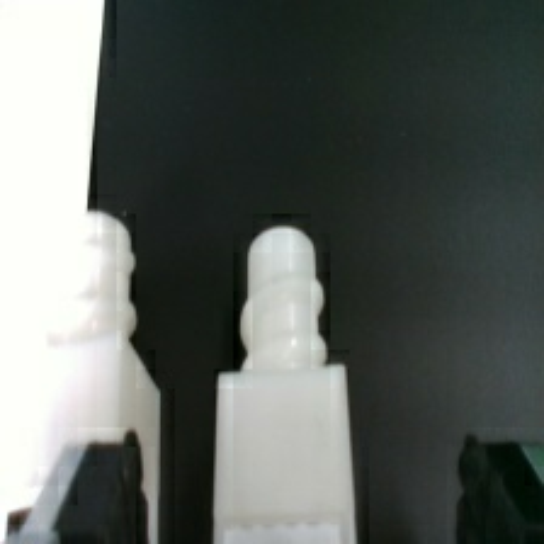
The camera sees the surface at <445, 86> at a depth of 14cm.
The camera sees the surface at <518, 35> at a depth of 15cm.
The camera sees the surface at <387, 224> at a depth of 13cm.
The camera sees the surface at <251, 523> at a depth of 8cm.
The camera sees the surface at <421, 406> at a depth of 12cm.
